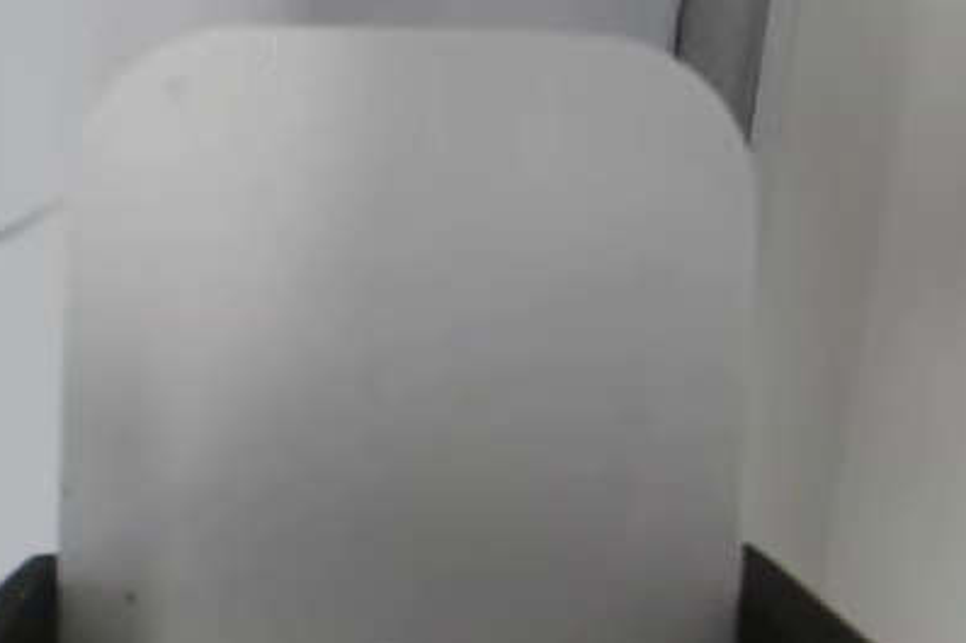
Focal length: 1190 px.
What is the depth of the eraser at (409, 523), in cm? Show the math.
Actual size ~ 5.9 cm
Opposite edges: (61, 510), (738, 537)
Size in pixels = sqrt((738 - 61)**2 + (537 - 510)**2) = 678 px
Distance from the camera = focal length * actual size / size in pixels = 1190 * 5.9 / 678 = 10.4 cm
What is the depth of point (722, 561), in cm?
10.5
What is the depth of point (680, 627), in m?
0.10
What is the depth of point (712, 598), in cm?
10.7
